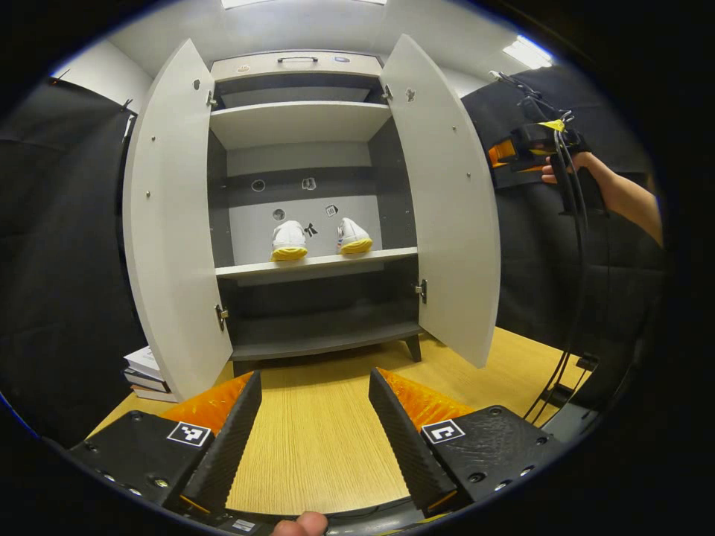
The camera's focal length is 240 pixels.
- range the spot at pixel column 302, row 205 to the spot at pixel column 357, row 214 (centimetres): 17
- the spot at pixel column 179, row 344 camera distance (centimetres): 23
- range the spot at pixel column 151, row 175 to the spot at pixel column 142, row 280 (centimetres): 15
- range the spot at pixel column 202, row 318 to the spot at pixel column 139, row 184 (centimetres): 26
- greater camera distance (the spot at pixel column 302, row 205, the spot at pixel column 151, row 175): spot at pixel column 302, row 205
- the spot at pixel column 142, row 280 depth (from camera) (centimetres): 18
- nearer the camera, the spot at pixel column 202, row 318 or the spot at pixel column 139, row 184: spot at pixel column 139, row 184
- the spot at pixel column 357, row 214 distance to camera (centimetres): 73
